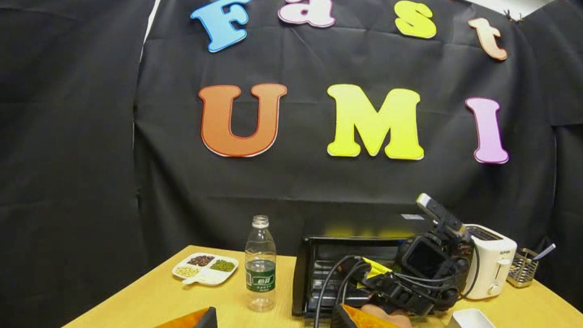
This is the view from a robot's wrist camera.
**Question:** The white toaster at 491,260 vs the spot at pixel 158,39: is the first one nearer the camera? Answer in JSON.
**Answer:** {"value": true}

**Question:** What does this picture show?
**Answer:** It shows a tabletop with assorted household items and a cabled device, set against a black curtain with bright letters on it.

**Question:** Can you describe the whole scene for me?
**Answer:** A wooden table stands in front of a black cloth backdrop decorated with large colorful letters. On the table are a white divided dish holding small pieces of food, a clear plastic bottle, a black tray-like item with a cabled device by it, a white toaster and a mesh holder with something like a pen in it. Orange and black parts, probably the gripper's fingers, show at the bottom edge.

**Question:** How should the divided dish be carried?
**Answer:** Keep it level so nothing spills.

